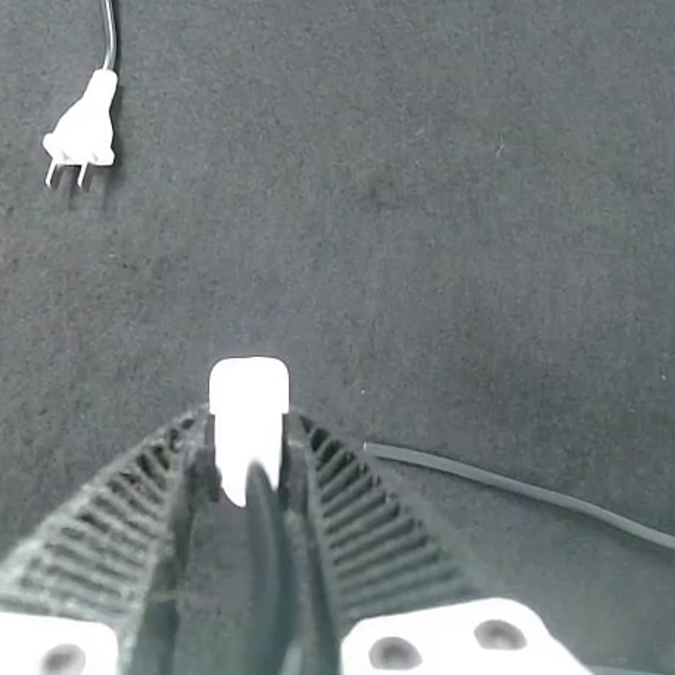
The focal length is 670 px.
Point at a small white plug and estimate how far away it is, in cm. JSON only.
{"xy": [81, 137], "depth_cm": 23.5}
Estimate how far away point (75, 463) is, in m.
0.225
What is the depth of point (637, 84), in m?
0.246
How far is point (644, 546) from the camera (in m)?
0.222
